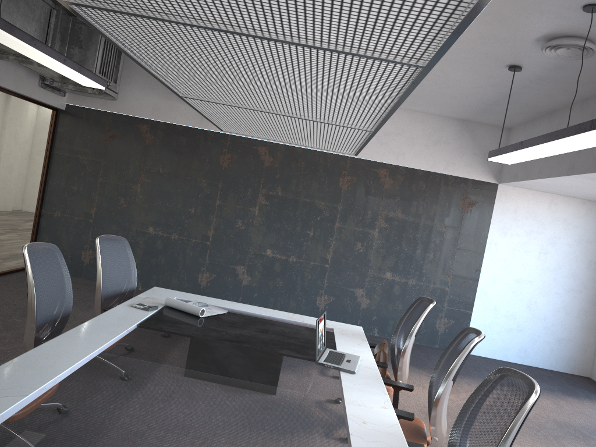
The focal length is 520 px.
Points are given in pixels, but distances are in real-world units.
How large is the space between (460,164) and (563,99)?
2.08 metres

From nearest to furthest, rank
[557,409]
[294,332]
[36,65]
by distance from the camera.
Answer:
[294,332] → [36,65] → [557,409]

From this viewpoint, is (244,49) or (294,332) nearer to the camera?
(244,49)

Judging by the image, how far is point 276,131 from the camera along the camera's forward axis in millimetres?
4526

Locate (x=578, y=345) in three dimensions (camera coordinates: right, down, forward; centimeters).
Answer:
(412, 179, 757)

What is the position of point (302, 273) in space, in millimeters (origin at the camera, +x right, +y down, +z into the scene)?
(65, 739, 7667)

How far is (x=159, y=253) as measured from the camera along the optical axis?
25.4 feet

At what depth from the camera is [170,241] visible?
7.72 m

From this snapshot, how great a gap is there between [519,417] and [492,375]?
0.39m

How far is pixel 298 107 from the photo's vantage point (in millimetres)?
3181

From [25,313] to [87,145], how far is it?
2996 millimetres

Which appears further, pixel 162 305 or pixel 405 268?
pixel 405 268

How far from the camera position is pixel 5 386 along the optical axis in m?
2.17

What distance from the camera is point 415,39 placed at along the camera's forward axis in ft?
5.36

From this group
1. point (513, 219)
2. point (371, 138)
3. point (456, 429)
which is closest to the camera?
point (456, 429)

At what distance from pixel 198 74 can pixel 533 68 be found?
11.2ft

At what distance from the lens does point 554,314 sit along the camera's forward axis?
7.57m

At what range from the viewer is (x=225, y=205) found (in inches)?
302

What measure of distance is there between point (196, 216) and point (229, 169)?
854 millimetres

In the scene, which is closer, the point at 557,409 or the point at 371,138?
the point at 371,138

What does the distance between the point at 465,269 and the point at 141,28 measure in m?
6.48

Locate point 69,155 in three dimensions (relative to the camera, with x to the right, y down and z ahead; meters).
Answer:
(-3.42, -1.02, 7.72)

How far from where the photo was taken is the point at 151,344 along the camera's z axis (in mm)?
3073
